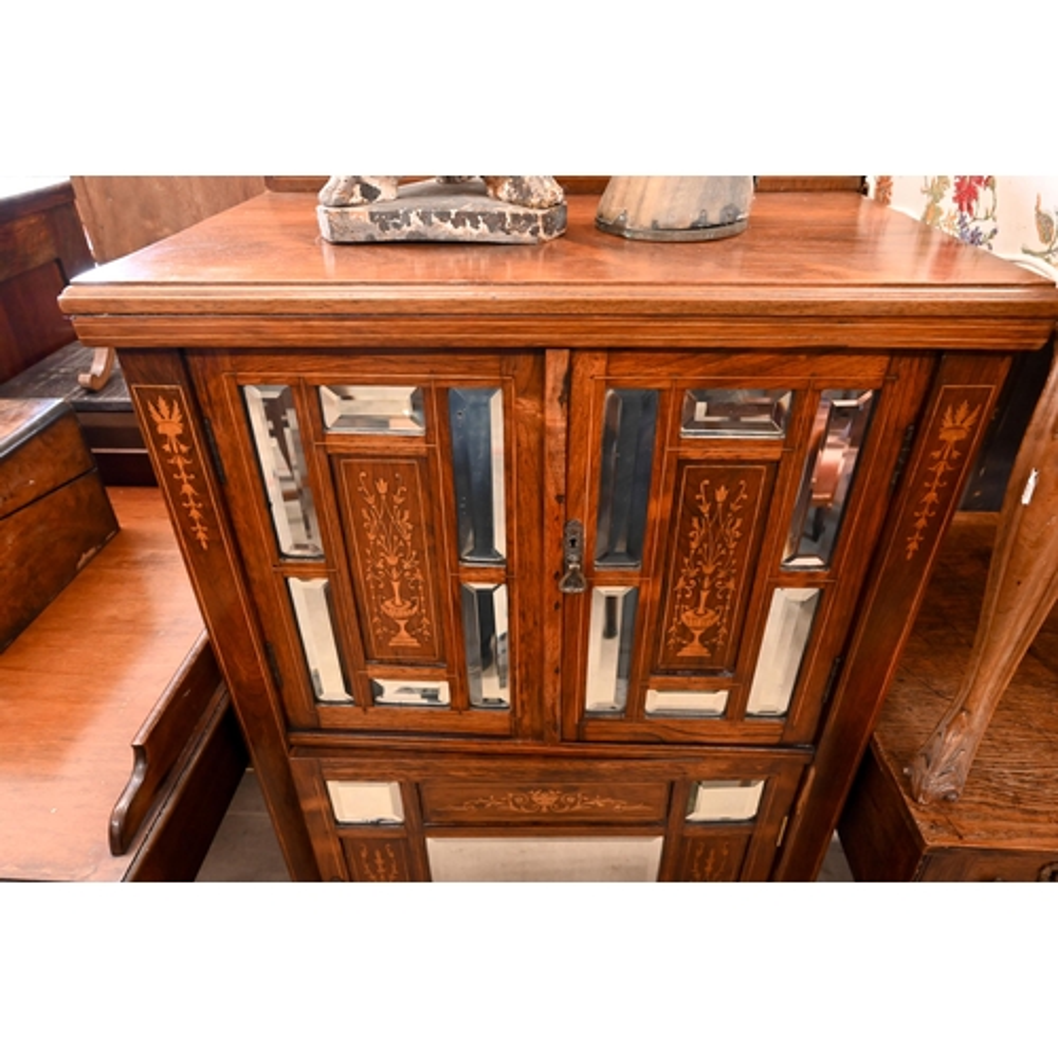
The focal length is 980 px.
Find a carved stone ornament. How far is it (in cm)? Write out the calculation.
Position in the image: (441, 210)
Edge pixels: (316, 210), (563, 208)
Size in the image = √((563 − 316)² + (210 − 208)²) = 247 px
True size ≈ 23.0 cm
Depth = focal length × true size ÷ size in the image = 980 × 23.0 ÷ 247 = 91.3 cm
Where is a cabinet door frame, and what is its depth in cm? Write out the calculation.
Position in the image: (771, 544)
Edge pixels: (661, 739), (792, 354)
Size in the image = √((792 − 661)² + (739 − 354)²) = 407 px
True size ≈ 37.6 cm
Depth = focal length × true size ÷ size in the image = 980 × 37.6 ÷ 407 = 90.5 cm
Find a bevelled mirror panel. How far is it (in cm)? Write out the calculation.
Position in the image: (544, 860)
Edge pixels: (430, 860), (659, 860)
Size in the image = 659 − 430 = 229 px
True size ≈ 28.9 cm
Depth = focal length × true size ÷ size in the image = 980 × 28.9 ÷ 229 = 123.7 cm
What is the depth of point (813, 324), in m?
0.833
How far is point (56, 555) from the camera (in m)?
1.414
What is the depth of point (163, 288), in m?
0.846
